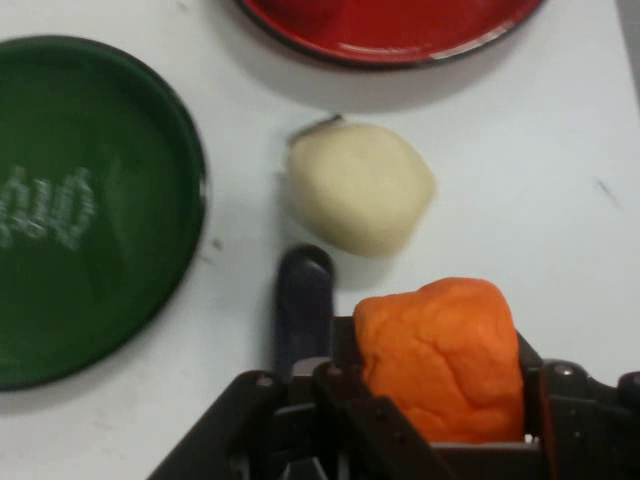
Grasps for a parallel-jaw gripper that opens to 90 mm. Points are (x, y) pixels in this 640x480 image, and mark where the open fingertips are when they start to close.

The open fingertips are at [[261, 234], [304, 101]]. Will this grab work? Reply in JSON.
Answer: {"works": false, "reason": "slips"}

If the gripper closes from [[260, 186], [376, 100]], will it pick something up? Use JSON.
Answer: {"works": false, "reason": "slips"}

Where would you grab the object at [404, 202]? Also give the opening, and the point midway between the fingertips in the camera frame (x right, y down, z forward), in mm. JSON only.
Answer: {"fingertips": [[318, 254], [381, 125]], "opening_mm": 87, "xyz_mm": [18, -30, 351]}

